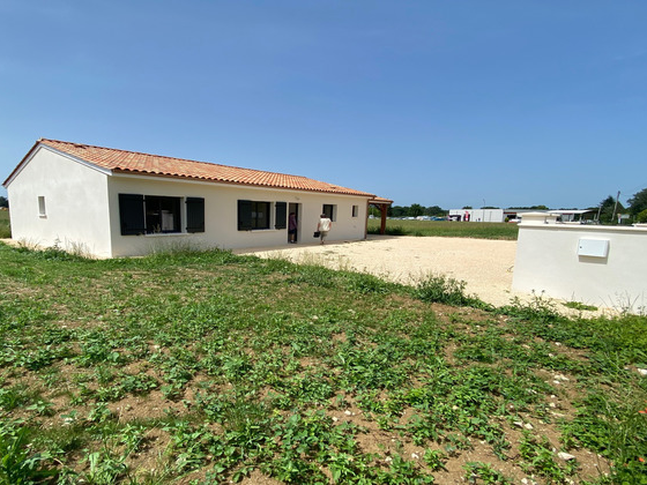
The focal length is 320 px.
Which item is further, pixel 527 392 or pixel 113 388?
pixel 527 392

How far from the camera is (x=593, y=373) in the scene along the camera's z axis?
3.66 meters

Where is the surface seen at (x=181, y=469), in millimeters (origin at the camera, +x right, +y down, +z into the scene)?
(-853, 1356, 1826)

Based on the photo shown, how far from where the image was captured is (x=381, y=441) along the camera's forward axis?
231 cm

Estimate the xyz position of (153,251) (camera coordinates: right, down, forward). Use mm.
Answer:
(-5436, 278, 9568)

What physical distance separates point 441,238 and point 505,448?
21.0 meters

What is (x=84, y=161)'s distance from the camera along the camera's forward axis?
8.95 meters

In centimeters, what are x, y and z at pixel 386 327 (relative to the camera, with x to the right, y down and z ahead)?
(81, 116, 454)

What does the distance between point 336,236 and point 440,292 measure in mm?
12477

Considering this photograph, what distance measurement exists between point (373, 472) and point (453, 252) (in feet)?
45.0

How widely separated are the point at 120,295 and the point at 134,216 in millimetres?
5121

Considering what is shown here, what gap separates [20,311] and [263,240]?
1035cm

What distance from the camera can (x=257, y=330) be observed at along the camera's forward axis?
4012 millimetres

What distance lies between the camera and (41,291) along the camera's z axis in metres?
4.88

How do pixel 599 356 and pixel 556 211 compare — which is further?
pixel 556 211

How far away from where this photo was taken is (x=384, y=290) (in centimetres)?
659

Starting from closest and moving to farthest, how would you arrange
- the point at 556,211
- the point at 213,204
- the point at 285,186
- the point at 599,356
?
the point at 599,356, the point at 556,211, the point at 213,204, the point at 285,186

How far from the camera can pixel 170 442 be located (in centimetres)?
202

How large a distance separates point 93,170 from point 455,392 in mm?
10690

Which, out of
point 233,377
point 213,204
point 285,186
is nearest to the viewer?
point 233,377

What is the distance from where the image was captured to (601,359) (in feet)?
12.9

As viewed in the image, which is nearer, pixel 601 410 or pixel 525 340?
pixel 601 410

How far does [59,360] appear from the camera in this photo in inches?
113
